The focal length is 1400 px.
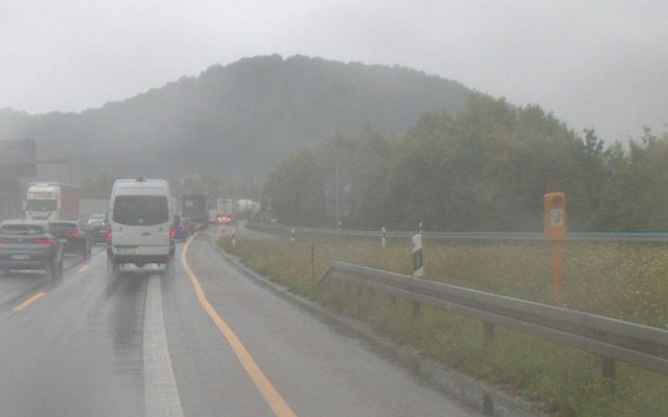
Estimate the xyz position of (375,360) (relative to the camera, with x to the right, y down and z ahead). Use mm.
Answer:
(447, 1614, 15798)

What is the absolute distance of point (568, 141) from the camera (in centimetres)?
7210

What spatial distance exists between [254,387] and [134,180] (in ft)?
87.6

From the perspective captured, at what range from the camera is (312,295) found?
29736mm

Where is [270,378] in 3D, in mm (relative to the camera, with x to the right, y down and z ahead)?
(-630, 1589, 13777)

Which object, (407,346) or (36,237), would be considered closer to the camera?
(407,346)

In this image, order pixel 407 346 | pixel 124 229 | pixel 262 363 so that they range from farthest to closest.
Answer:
pixel 124 229 > pixel 407 346 > pixel 262 363

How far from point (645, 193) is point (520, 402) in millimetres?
53298

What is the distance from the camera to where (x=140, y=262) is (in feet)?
128

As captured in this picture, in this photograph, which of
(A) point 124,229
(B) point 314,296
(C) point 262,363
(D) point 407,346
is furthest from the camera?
(A) point 124,229

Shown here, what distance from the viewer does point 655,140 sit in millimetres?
64047

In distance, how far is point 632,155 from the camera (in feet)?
235

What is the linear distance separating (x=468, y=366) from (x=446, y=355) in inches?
42.1

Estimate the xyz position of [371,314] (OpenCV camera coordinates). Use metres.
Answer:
(0.59, 1.61, 22.55)

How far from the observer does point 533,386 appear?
44.4ft

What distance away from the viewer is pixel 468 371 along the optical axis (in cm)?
1513

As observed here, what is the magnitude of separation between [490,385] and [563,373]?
1.35 m

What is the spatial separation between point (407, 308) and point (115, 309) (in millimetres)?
19654

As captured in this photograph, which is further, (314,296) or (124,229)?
(124,229)

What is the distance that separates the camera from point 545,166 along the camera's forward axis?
246 feet

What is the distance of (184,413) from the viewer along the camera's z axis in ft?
36.3

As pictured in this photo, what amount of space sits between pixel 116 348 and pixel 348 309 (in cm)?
1567

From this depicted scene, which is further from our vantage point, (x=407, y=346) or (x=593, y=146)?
(x=593, y=146)
